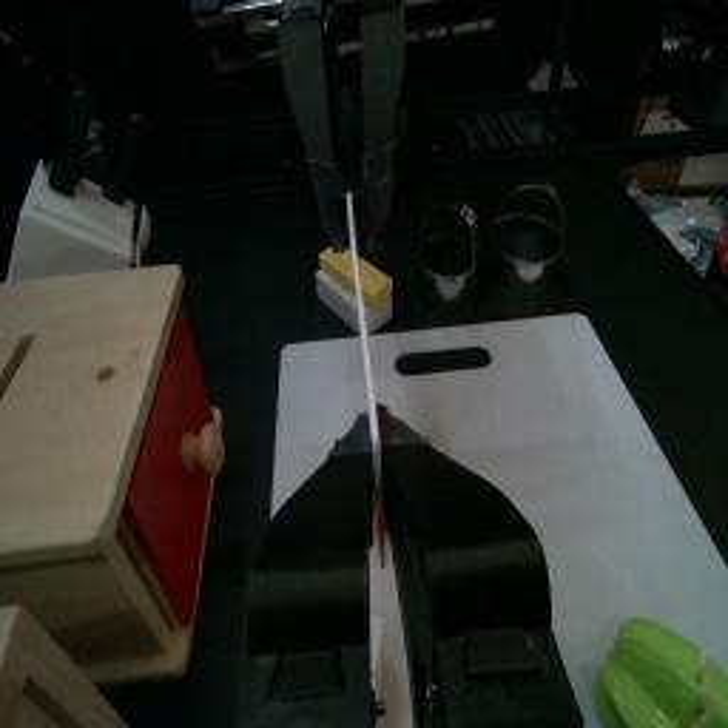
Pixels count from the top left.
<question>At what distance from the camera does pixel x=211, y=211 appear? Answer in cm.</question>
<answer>46.9 cm</answer>
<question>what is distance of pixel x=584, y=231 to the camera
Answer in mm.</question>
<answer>428 mm</answer>
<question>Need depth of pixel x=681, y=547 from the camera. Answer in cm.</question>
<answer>24.9 cm</answer>
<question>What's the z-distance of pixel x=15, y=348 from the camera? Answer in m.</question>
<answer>0.212 m</answer>
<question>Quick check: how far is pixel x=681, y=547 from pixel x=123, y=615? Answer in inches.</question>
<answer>11.4 in</answer>
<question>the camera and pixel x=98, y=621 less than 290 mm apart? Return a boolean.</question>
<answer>True</answer>
